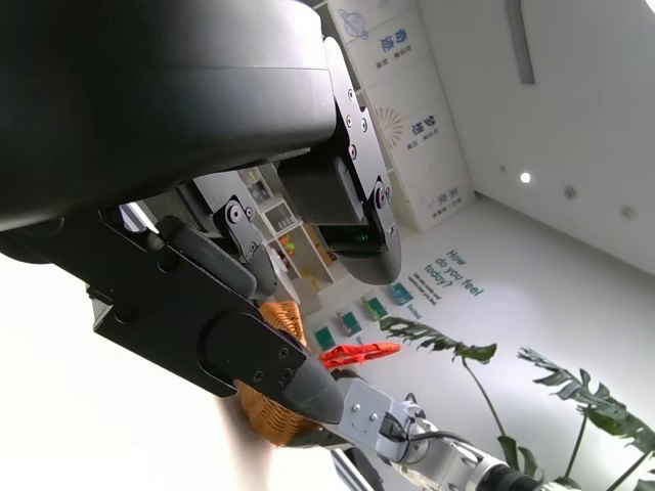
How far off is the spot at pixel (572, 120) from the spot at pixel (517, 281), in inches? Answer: about 52.6 inches
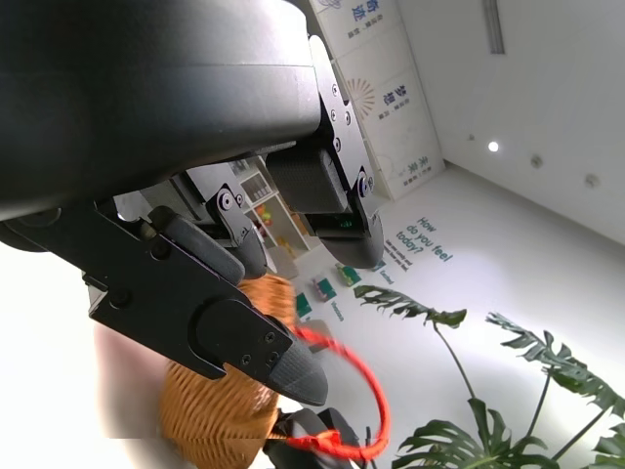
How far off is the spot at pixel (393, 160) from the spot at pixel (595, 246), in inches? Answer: about 83.4 inches
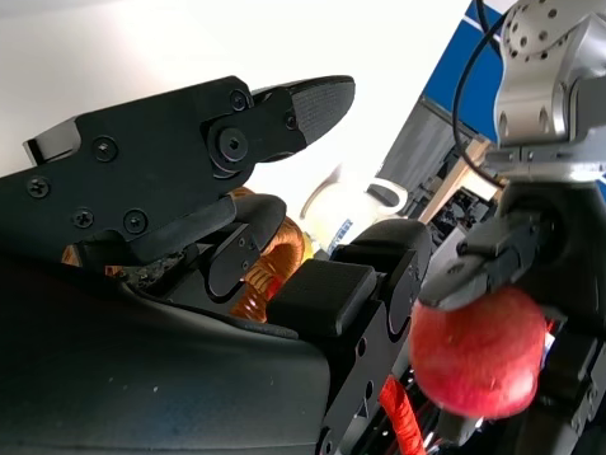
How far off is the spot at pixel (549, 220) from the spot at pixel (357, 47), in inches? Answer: about 9.5 inches
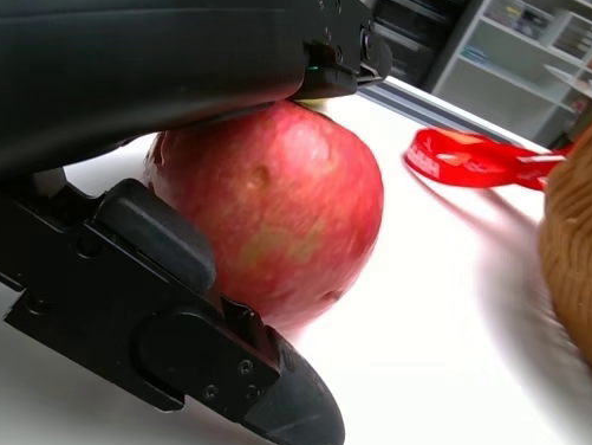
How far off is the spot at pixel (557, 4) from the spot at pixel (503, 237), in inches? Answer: about 154.5 inches
